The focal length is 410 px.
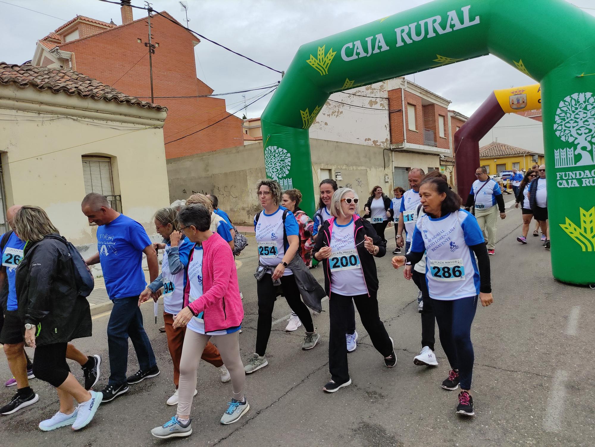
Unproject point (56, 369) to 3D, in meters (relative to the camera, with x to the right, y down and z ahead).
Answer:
(-1.82, 1.10, 3.12)

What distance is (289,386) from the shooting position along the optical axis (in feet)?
12.1

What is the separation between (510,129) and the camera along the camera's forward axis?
5553 centimetres

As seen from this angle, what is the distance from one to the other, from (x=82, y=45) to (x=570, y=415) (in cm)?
2444

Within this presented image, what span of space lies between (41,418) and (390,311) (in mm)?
4079

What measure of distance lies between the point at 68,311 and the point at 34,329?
245 mm

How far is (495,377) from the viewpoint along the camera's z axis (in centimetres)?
354

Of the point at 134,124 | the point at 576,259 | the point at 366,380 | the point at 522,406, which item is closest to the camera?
the point at 522,406

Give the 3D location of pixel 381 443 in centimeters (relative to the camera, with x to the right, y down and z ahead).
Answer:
(56, 147, 277)

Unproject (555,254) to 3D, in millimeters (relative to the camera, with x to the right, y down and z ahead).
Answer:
(3936, 469, 6297)

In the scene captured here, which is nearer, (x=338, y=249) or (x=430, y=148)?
(x=338, y=249)

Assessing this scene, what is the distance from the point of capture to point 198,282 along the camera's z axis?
9.95ft

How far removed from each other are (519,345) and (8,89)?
33.7 feet

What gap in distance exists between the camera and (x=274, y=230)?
4312 millimetres

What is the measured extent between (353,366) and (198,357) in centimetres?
163

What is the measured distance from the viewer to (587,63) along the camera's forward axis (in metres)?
5.60

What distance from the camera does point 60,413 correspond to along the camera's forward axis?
3.31 metres

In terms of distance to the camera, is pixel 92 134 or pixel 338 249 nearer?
pixel 338 249

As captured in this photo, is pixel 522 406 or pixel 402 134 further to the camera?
pixel 402 134

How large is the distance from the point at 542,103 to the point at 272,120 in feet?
16.6

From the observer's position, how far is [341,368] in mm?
3543

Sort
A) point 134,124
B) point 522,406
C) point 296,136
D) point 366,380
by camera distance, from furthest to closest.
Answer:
point 134,124 > point 296,136 > point 366,380 > point 522,406

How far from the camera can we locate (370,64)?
7520 mm
